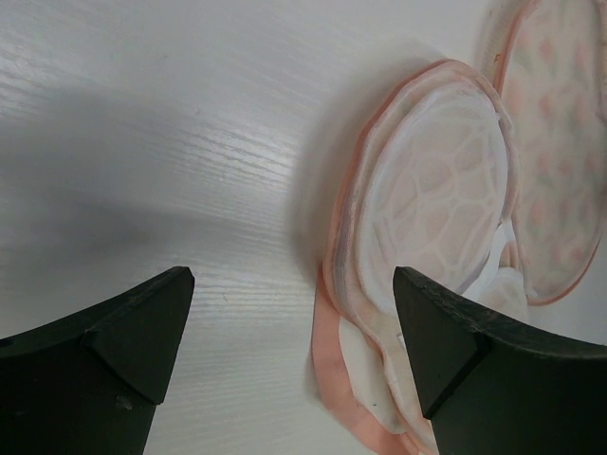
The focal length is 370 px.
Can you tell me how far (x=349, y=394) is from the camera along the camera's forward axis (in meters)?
0.24

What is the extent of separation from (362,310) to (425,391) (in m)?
0.12

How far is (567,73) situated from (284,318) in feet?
1.07

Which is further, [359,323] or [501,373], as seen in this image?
[359,323]

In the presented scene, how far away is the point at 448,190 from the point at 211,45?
0.18m

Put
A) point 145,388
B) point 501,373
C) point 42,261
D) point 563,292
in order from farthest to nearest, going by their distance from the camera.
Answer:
point 563,292 → point 42,261 → point 145,388 → point 501,373

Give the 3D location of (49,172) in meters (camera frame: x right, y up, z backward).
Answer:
(-0.098, 0.023, -0.140)

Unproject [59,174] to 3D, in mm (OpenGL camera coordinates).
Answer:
(-95, 22, -142)

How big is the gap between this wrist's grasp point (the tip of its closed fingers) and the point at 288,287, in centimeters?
6.6

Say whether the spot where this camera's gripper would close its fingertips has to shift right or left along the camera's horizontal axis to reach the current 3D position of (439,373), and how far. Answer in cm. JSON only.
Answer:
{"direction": "right", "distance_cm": 4.3}

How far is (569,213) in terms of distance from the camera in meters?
0.39

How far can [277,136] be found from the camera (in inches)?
7.40

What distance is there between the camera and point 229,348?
7.92 inches

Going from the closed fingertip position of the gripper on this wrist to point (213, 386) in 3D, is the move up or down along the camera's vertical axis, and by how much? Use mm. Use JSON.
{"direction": "down", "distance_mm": 67}

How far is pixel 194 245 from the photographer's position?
17.8 cm

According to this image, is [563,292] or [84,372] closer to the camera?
[84,372]

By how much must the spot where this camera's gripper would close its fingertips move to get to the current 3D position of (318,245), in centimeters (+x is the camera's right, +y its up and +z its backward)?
(1.3, 0.9, -6.9)

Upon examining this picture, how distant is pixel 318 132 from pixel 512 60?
0.18 meters

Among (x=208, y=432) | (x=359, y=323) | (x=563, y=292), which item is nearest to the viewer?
(x=208, y=432)

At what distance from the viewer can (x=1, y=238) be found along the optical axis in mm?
136

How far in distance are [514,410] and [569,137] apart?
0.38 m

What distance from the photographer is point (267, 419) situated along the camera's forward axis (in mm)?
228

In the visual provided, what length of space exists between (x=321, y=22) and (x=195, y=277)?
142 millimetres

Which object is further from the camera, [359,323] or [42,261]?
[359,323]

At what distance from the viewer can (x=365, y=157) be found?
0.633 ft

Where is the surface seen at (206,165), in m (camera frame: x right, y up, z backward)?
(-0.046, 0.031, -0.172)

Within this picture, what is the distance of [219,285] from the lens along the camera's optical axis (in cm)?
19.0
